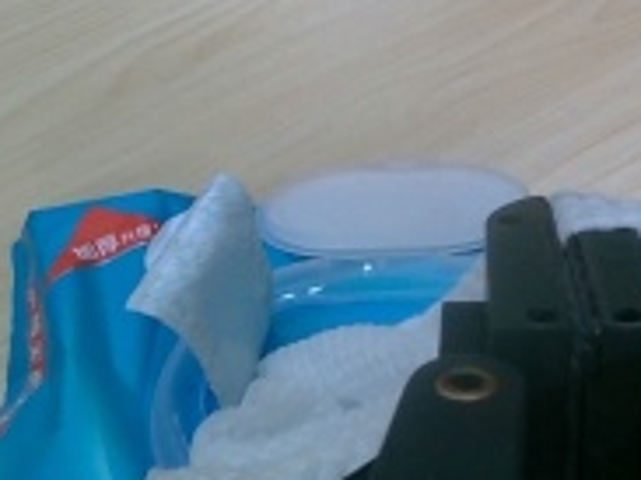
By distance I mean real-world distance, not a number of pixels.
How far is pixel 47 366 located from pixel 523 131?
0.18m

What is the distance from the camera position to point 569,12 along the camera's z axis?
30.8cm

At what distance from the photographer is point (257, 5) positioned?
1.052 ft

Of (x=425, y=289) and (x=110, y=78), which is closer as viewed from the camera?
(x=425, y=289)

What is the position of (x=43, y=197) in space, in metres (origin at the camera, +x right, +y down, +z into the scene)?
(-0.094, -0.015, 0.292)

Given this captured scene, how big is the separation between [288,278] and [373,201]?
5.1cm

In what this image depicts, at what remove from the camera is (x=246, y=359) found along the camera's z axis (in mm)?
188

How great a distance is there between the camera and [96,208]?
229mm

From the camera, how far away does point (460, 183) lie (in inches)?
9.98

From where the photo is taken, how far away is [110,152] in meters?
0.30

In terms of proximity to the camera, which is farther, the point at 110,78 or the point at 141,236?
the point at 110,78

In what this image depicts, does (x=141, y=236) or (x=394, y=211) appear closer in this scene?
(x=141, y=236)

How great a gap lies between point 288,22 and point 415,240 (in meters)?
0.13

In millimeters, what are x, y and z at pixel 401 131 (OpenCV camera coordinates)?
(31, -42, 291)

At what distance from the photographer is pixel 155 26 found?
1.048 ft

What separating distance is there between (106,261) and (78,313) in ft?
0.06

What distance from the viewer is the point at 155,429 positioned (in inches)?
7.53
